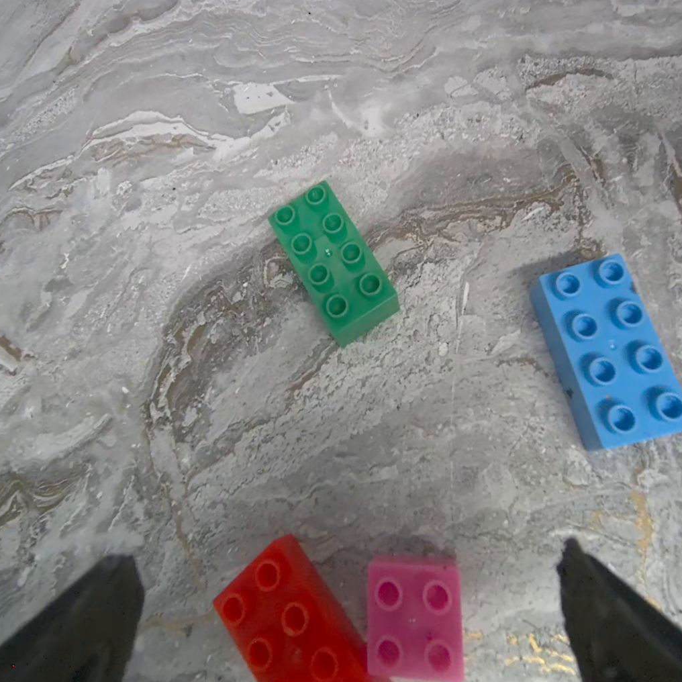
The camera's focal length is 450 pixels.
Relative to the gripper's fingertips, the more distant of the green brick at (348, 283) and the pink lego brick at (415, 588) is the green brick.
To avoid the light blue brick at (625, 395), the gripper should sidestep left.
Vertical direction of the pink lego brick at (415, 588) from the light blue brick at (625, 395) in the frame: down
